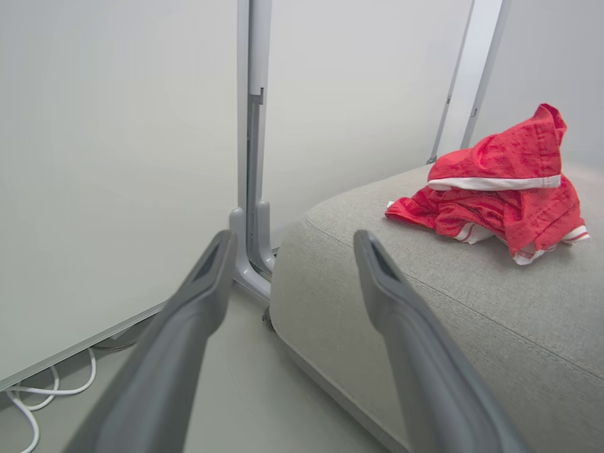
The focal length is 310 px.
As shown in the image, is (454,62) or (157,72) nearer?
(157,72)

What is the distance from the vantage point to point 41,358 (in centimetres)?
50.8

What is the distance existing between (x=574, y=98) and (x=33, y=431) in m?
1.576

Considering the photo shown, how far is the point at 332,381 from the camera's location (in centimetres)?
47.2

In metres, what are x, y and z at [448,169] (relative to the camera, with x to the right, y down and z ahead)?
(0.185, -0.072, 0.381)

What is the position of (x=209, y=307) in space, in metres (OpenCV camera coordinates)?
(-0.024, 0.021, 0.082)

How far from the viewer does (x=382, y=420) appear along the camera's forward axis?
0.413 meters

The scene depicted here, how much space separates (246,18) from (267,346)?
657mm

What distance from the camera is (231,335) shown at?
2.272 ft

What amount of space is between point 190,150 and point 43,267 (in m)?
0.298

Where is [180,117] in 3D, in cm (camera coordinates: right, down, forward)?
(-21.2, -19.1, 53.4)

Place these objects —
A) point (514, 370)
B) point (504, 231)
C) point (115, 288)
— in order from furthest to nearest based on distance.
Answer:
point (115, 288)
point (504, 231)
point (514, 370)

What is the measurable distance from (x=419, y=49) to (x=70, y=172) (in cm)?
108.5

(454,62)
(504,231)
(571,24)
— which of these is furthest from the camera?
(454,62)

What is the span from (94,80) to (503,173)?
54.8cm

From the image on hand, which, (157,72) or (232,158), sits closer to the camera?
(157,72)

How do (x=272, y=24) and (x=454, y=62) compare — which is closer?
(x=272, y=24)

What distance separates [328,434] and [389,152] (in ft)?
3.110

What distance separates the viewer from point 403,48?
0.956 m

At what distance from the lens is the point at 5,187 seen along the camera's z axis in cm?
39.2

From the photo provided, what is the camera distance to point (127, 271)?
569mm

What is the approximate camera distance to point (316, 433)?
522 mm

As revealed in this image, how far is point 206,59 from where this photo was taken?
52.6 cm
